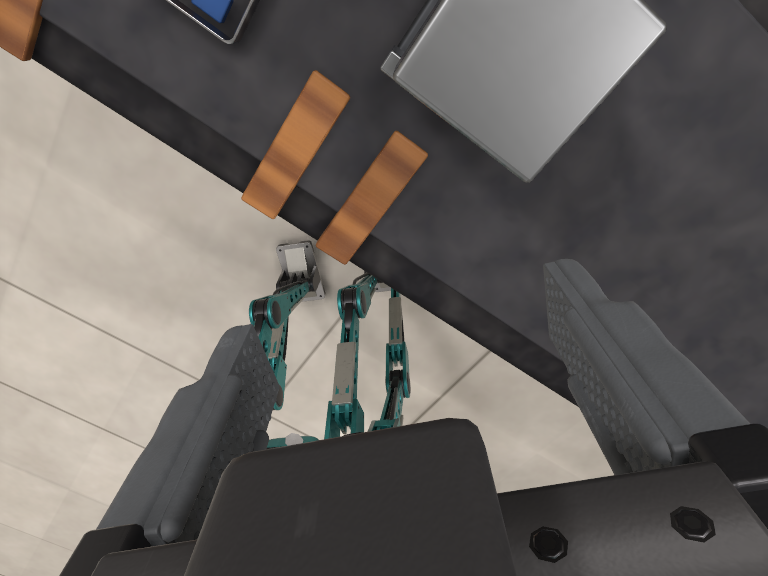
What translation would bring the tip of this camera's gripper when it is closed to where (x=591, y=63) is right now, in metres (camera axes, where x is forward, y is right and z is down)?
(0.108, 0.111, -0.140)

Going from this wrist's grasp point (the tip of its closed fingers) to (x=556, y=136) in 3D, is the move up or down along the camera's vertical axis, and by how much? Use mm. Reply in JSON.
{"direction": "up", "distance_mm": 106}

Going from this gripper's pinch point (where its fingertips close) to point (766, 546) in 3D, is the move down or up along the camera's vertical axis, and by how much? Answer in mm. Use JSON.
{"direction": "down", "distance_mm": 16}

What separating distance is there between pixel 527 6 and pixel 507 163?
0.278ft

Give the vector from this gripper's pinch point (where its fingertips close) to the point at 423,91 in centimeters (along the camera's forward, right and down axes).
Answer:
(11.9, 1.7, -12.9)

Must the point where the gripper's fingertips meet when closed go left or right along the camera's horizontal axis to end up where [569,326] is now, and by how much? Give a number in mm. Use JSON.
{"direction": "right", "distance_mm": 41}

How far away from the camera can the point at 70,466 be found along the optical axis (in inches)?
82.68

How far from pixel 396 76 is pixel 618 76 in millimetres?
126

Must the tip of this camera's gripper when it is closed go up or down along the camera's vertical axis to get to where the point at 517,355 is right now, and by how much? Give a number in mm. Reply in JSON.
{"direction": "down", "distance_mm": 70}

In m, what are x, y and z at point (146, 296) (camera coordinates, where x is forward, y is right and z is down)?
(1.623, -0.820, 0.029)

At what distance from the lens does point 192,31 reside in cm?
41.2

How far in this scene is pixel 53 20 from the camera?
41.3cm

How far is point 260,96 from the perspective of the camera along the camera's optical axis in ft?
1.431

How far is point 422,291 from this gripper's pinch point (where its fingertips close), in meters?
0.386

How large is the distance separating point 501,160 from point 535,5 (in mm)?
84

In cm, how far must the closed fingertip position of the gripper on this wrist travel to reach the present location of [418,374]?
161.4

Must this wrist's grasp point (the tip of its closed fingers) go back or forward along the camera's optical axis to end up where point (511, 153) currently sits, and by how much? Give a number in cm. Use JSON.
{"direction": "forward", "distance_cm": 13.5}

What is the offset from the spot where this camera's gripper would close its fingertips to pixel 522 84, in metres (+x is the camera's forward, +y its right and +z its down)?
(0.115, 0.074, -0.132)

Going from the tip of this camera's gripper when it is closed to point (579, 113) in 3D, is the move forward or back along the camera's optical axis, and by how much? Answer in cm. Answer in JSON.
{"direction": "forward", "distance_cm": 12.1}

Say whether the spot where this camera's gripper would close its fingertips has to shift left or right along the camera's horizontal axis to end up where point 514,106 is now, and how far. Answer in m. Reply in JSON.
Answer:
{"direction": "right", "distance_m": 0.071}
